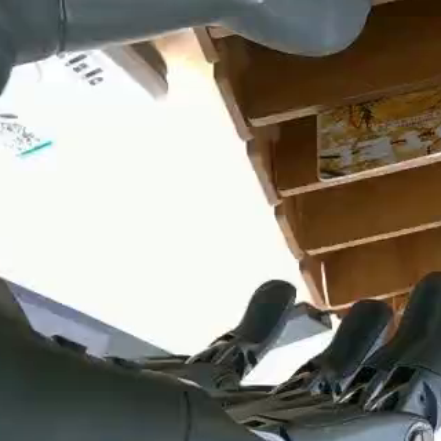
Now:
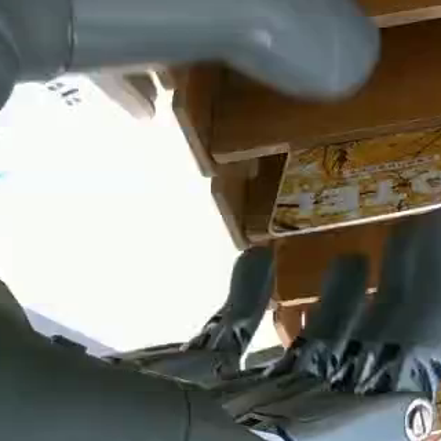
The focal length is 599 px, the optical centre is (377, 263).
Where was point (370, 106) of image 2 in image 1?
[386, 70]
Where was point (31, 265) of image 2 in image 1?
[37, 246]
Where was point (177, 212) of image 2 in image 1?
[180, 186]
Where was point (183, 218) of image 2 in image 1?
[186, 191]
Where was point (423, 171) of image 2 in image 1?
out of view
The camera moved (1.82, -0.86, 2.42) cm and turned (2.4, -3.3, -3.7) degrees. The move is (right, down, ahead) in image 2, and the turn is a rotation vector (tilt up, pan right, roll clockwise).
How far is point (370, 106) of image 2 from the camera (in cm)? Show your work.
Same point in image 1: (386, 70)
Lens distortion: small
With the camera's turn undone = (386, 70) rotated by (-2.4, 3.3, 3.7) degrees = (432, 99)
Shift in x = 432 - 370 = 62 px
Pixels from centre = 432 - 377 = 55 px
Depth = (focal length * move right - pixels from centre * move ahead) / shift = (599 * 1.82 - 55 * 2.42) / 62 = (1090.18 - 133.1) / 62 = 957.08 / 62 = 15.4 cm
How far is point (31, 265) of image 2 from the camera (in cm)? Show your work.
Same point in image 1: (37, 246)
Lens distortion: small
With the camera's turn undone = (37, 246) rotated by (-2.4, 3.3, 3.7) degrees = (82, 251)
Shift in x = 82 - 31 = 51 px
Pixels from centre = 82 - 377 = -295 px
Depth = (focal length * move right - pixels from centre * move ahead) / shift = (599 * 1.82 - (-295) * 2.42) / 51 = (1090.18 - (-713.9)) / 51 = 1804.08 / 51 = 35.4 cm
